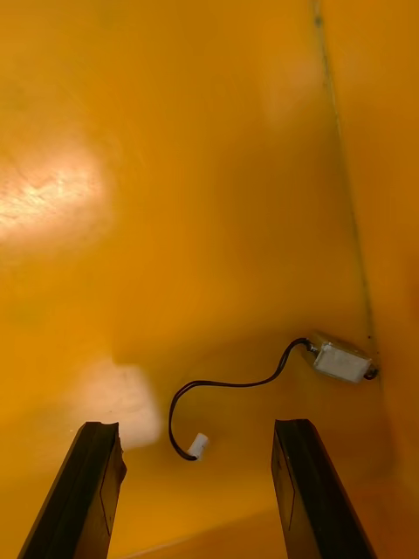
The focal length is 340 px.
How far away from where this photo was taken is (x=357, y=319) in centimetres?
12.3

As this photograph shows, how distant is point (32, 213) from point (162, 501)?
0.12 meters

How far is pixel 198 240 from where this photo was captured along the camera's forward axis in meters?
0.11

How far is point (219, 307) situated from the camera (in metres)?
0.12

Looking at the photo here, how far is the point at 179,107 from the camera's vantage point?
100 mm

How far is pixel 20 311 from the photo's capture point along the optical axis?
11.2cm

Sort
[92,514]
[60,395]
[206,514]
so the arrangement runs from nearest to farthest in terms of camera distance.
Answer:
1. [92,514]
2. [60,395]
3. [206,514]

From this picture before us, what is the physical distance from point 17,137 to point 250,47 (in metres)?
0.07

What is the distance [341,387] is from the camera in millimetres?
131

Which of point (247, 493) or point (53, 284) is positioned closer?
point (53, 284)

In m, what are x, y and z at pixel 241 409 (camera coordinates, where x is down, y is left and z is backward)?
(0.052, -0.015, -0.130)

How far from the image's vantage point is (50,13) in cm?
9.1

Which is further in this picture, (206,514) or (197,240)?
(206,514)

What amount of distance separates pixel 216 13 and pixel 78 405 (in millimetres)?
133

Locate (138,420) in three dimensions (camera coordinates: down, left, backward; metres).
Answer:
(0.056, 0.023, -0.127)

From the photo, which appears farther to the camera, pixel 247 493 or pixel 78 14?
pixel 247 493

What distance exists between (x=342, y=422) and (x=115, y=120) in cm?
13.7

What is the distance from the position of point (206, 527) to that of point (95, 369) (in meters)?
0.09

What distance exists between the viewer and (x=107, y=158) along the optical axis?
102 millimetres

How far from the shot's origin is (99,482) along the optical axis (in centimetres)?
8.0

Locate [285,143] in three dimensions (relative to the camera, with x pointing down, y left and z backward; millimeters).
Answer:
(-39, -26, -105)

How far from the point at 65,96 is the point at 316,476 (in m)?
0.12

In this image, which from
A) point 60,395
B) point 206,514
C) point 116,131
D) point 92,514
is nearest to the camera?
point 92,514
